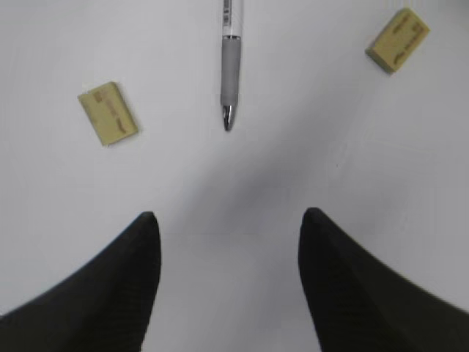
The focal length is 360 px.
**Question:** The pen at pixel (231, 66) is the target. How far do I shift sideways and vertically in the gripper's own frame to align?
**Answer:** You'd move 0.002 m right and 0.037 m up.

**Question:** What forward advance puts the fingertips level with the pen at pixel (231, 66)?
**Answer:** The pen at pixel (231, 66): 0.120 m.

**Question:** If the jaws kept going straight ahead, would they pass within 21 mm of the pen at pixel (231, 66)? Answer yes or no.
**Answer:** No

